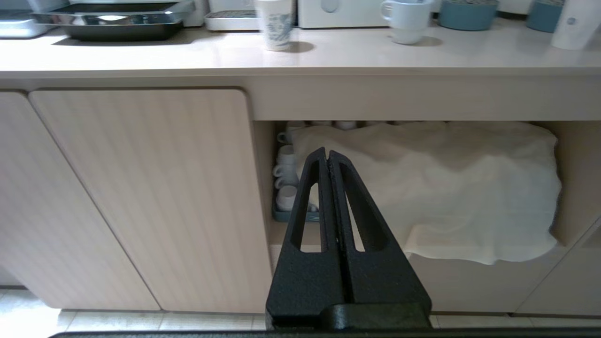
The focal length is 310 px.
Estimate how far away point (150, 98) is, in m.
0.557
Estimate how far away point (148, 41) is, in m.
0.658
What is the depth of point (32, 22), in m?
0.684
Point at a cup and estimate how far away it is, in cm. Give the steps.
Pixel: (270, 14)
Edges: (258, 25), (291, 25)
Apparent size = 291 - 258 = 33 px
True size ≈ 6.0 cm
Distance = focal length * true size / apparent size = 310 * 6.0 / 33 = 56.4 cm
